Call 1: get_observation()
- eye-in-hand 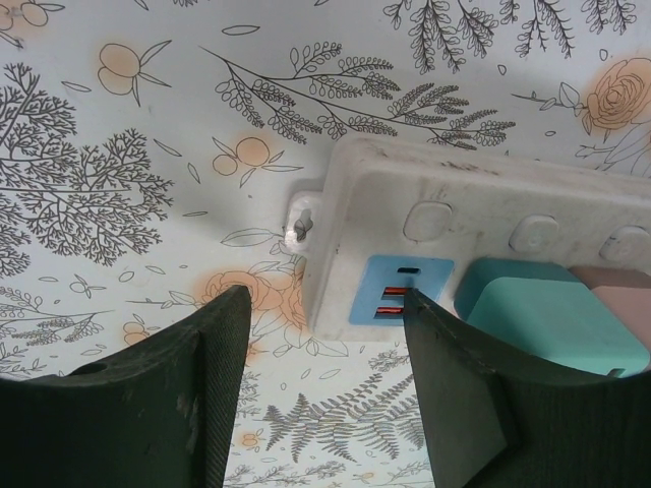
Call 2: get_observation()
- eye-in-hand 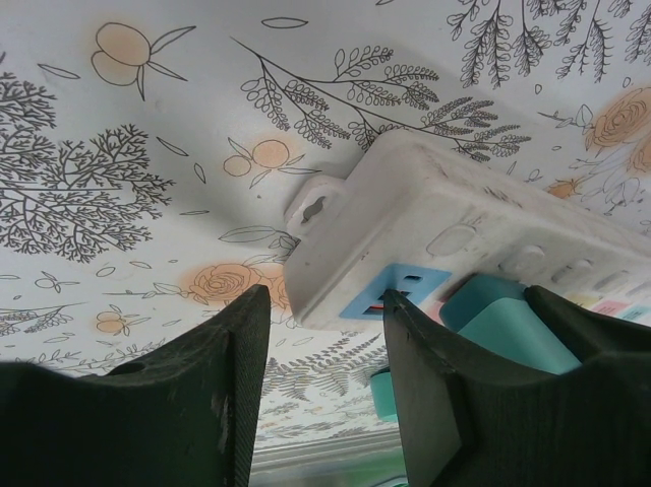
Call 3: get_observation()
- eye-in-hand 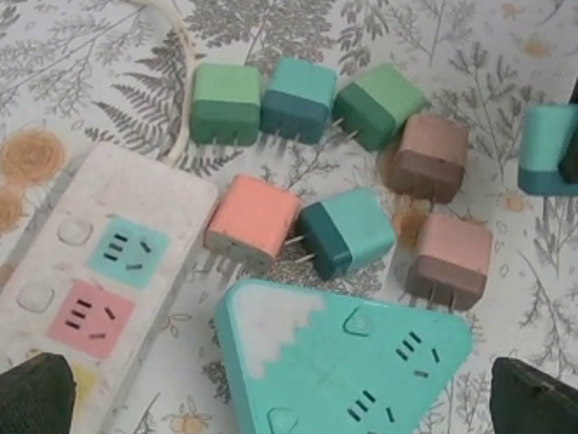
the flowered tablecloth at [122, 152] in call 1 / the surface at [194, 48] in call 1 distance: 43 mm
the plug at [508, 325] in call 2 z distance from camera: 139 mm
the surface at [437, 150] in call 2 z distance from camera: 133 mm
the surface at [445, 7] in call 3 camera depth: 528 mm
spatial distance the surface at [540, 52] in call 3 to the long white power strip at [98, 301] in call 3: 370 mm
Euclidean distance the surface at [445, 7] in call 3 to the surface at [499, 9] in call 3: 43 mm
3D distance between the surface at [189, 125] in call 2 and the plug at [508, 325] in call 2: 122 mm
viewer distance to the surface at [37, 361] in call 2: 175 mm
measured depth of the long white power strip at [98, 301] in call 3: 345 mm
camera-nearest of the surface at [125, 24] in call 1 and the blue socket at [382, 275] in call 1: the surface at [125, 24] in call 1
